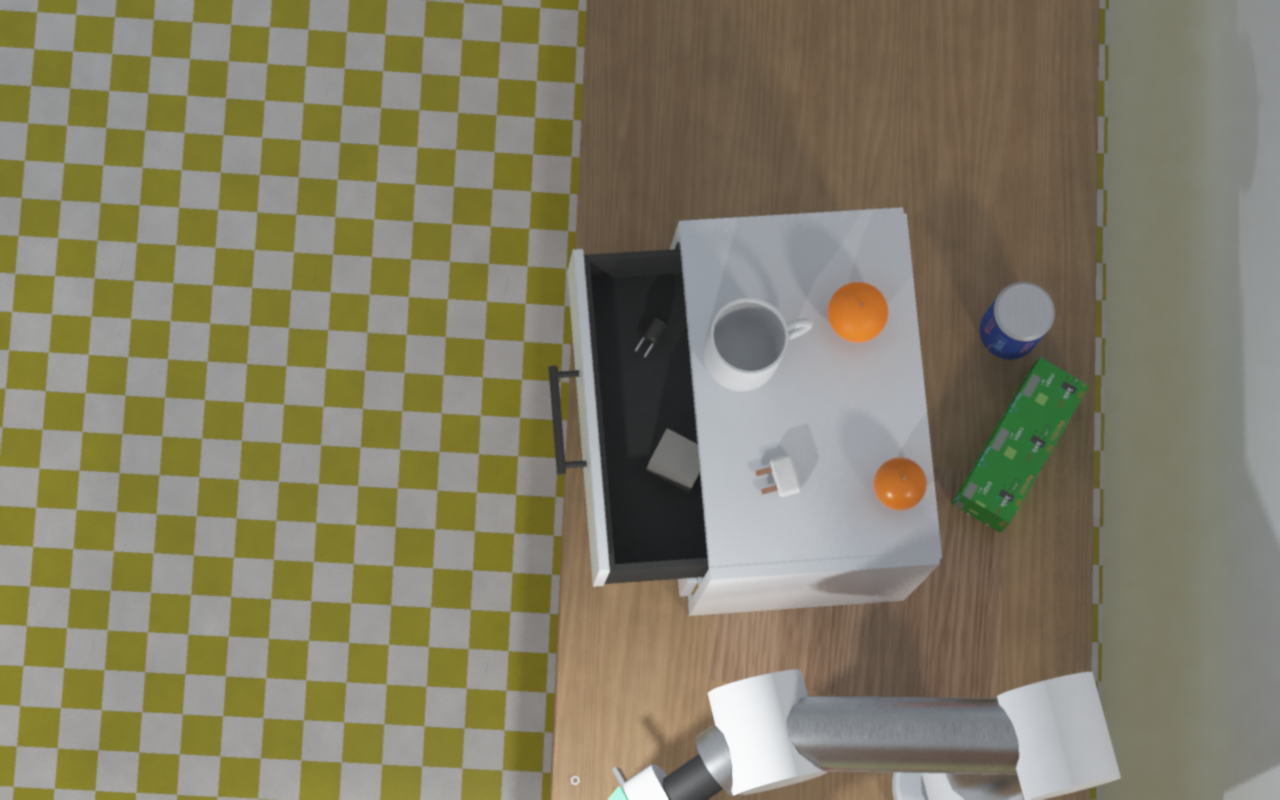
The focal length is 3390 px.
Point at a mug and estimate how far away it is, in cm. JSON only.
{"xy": [748, 343], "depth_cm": 390.3}
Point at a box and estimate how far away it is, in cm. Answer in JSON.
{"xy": [1020, 444], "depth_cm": 411.1}
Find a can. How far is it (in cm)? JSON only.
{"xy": [1016, 320], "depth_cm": 410.1}
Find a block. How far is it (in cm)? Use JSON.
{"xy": [676, 460], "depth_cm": 393.0}
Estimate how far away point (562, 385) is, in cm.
482.1
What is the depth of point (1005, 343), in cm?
413.2
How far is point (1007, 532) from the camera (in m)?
4.16
